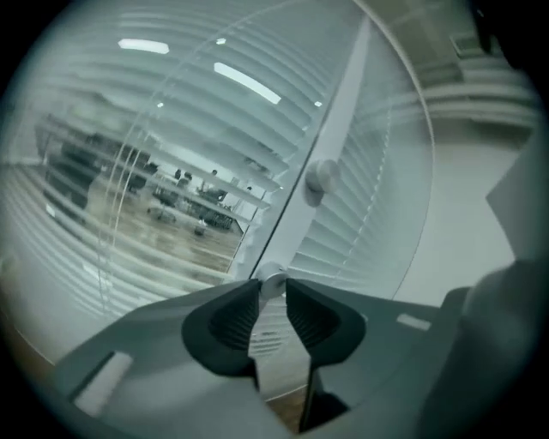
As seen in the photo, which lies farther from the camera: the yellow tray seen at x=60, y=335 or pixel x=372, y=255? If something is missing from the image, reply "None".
None
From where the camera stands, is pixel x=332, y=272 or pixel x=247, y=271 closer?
Pixel x=247, y=271.
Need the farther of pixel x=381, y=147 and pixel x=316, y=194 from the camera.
Pixel x=381, y=147.
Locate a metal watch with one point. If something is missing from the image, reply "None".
None
